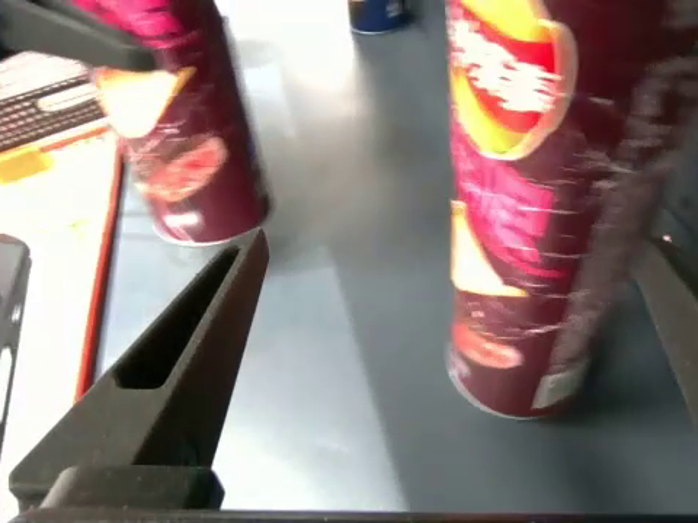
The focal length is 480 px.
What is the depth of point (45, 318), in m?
0.47
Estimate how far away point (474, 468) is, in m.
0.21
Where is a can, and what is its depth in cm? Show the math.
Location: (175, 106)
Edge pixels: (116, 129), (240, 97)
Span in the image = sqrt((240 - 116)**2 + (129 - 97)**2) = 128 px
Physical span ~ 5.7 cm
Distance from the camera = focal length * physical span / span in the image = 480 * 5.7 / 128 = 21.4 cm
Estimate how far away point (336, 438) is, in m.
0.23
